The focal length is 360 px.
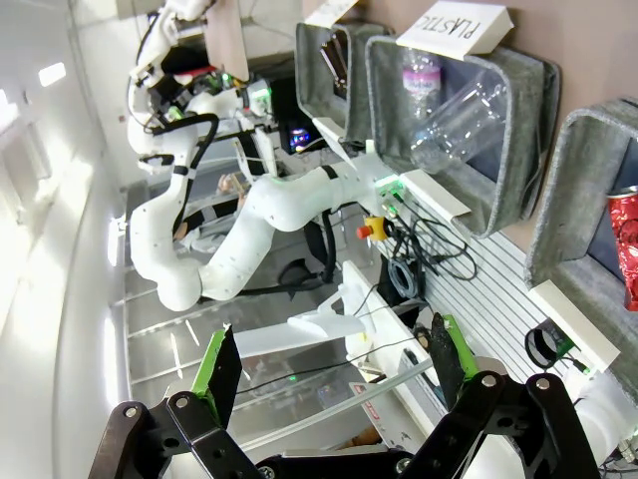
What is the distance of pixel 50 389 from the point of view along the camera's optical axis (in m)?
1.676

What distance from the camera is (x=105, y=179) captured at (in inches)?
175.64

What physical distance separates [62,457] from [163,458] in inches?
91.27

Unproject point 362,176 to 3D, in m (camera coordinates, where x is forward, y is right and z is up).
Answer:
(0.907, 0.109, 0.179)

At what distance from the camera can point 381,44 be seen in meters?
0.484

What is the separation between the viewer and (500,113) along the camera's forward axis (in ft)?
1.390

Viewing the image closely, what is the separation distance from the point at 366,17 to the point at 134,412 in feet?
2.441

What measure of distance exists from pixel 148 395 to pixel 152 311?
1.019m

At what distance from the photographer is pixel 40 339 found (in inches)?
70.11

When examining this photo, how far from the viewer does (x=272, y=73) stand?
1859mm

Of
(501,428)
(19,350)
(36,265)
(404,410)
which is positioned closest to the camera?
(501,428)

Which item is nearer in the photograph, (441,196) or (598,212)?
(598,212)

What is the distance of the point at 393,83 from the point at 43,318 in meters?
2.516

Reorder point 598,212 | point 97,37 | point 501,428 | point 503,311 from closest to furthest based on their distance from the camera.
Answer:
1. point 501,428
2. point 598,212
3. point 503,311
4. point 97,37

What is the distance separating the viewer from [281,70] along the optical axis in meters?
1.873

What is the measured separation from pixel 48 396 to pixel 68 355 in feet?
1.675

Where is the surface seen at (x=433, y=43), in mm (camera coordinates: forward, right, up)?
(372, 136, 242)

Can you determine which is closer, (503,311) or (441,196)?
(441,196)

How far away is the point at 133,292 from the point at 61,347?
179.4cm

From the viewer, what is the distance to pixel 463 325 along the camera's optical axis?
919mm

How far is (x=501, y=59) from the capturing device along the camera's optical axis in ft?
1.087

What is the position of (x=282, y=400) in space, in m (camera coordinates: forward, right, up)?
(3.059, -0.330, -1.384)

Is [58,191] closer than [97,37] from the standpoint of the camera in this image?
Yes
